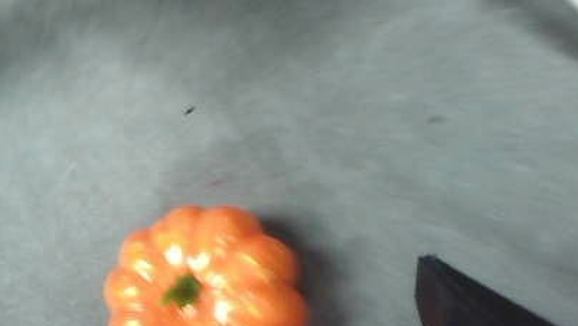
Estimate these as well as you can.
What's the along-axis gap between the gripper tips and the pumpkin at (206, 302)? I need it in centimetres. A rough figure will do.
11
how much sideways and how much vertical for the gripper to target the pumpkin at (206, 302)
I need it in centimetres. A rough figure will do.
right: 0, down: 9
